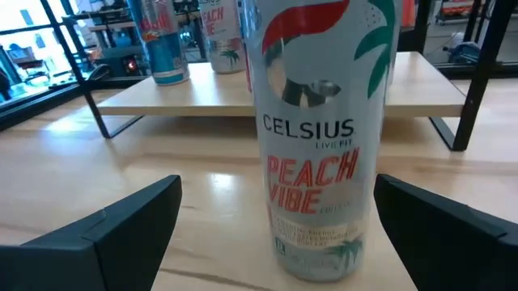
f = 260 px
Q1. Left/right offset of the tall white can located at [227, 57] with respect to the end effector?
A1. 5.6 centimetres left

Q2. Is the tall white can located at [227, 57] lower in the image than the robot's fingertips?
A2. No

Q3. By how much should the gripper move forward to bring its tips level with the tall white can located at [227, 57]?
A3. Roughly 29.4 centimetres

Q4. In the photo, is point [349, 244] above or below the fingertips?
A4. Below

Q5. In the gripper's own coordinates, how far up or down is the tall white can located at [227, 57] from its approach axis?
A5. 4.4 centimetres up

